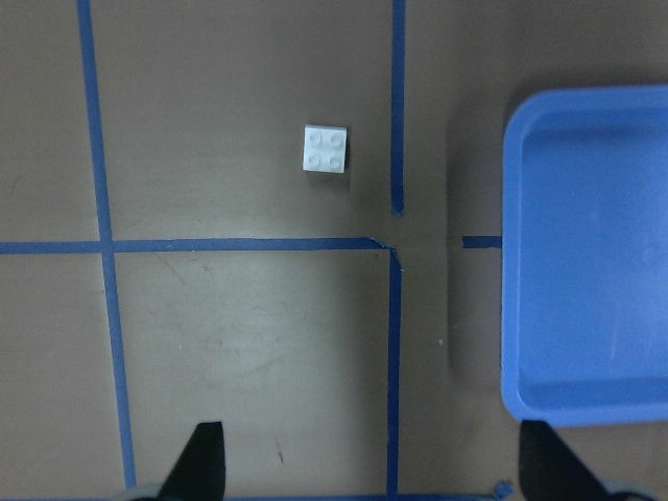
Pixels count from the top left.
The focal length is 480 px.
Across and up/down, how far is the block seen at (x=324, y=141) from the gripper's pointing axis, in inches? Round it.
1 inch to the left; 5 inches up

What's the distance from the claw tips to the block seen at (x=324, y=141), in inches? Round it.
10 inches

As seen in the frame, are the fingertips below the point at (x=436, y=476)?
no

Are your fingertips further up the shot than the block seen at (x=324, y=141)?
no

